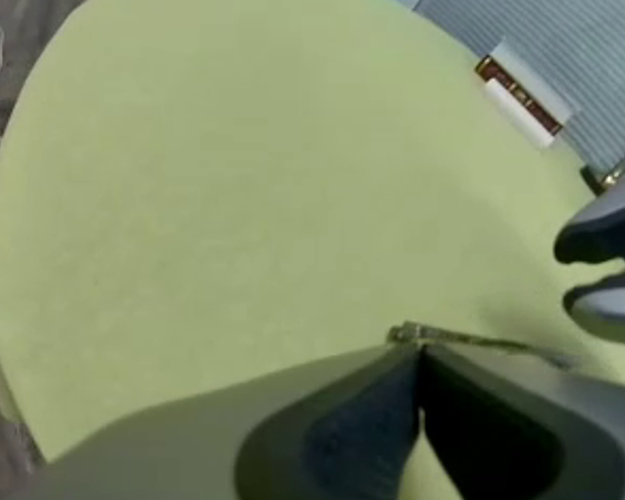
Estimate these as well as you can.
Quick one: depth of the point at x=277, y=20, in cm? Approximately 29.0 centimetres
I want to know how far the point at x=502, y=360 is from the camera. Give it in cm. Approximately 8.2 centimetres
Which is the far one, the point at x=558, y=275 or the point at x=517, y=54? The point at x=517, y=54
